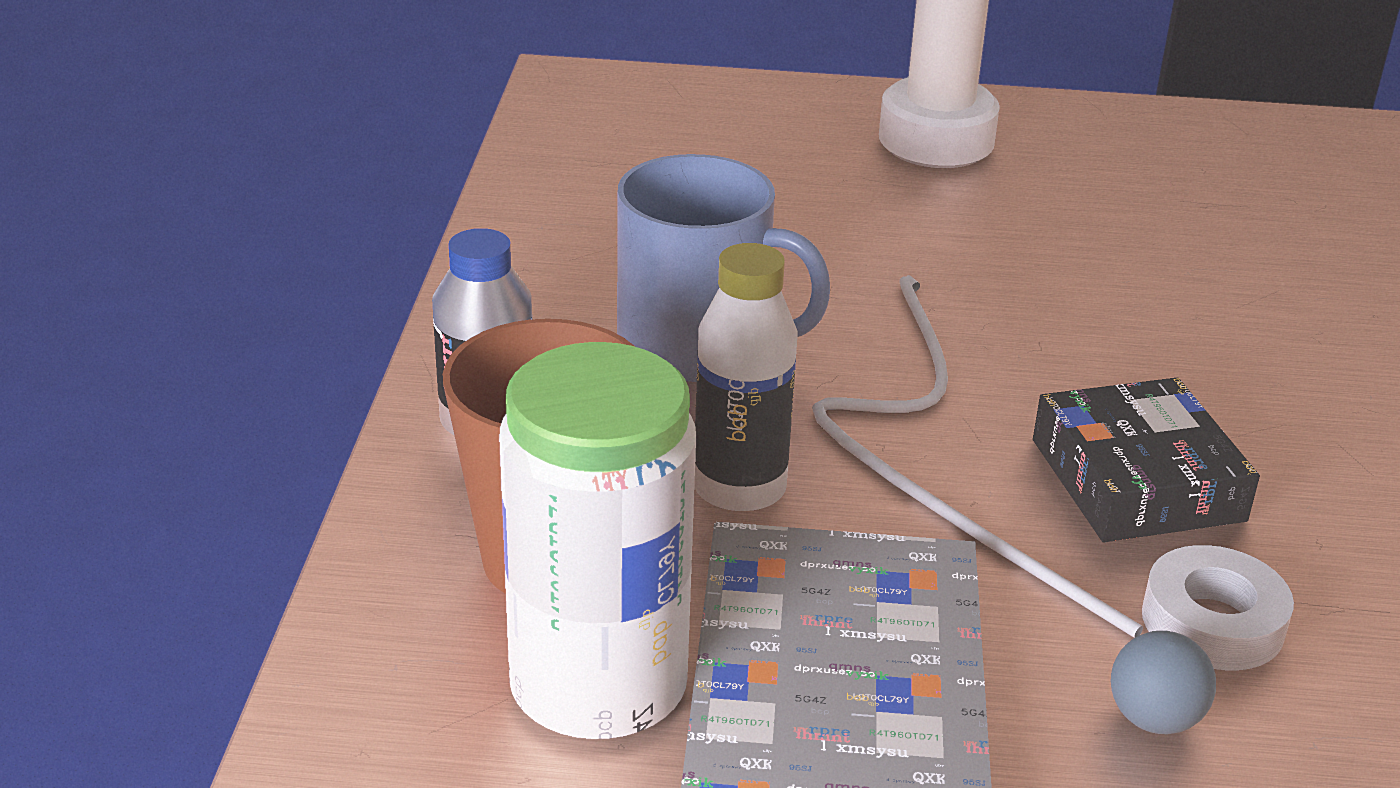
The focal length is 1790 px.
Compute the depth of the jar seen at (598, 537) in camera coordinates. Give it in inches. Just the number. -> 26.6
Compute the depth of the point at (638, 698) in camera coordinates. Give it in inches. Just the number. -> 28.6
Compute the depth of the point at (1290, 276) in camera coordinates. Give it in inches. Just the number. -> 42.3
Compute the depth of the point at (242, 470) in camera coordinates. Give it in inches. Just the number. -> 80.5
Compute the depth of the ball seen at (1163, 682) in camera coordinates. Give it in inches. Just the number. -> 28.7
Compute the depth of the point at (1128, 478) in camera coordinates. Give it in inches. Just the number. -> 33.6
I wonder if the point at (57, 183) is further away from the camera than the point at (879, 657). -> Yep
